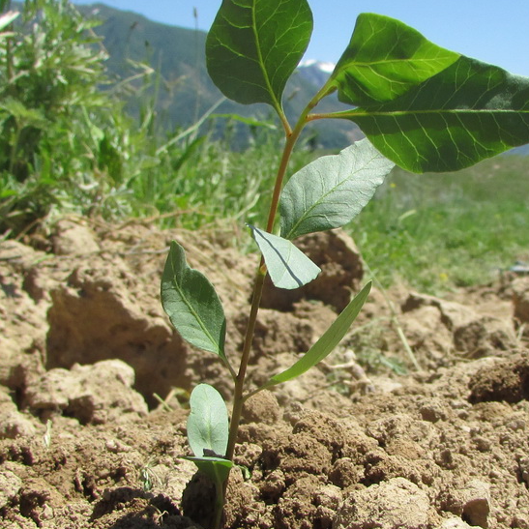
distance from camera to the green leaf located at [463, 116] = 39.6 cm
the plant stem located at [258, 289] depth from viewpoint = 43.4 cm
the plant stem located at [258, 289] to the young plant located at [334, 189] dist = 5.8 cm
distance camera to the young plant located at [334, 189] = 41.7 cm
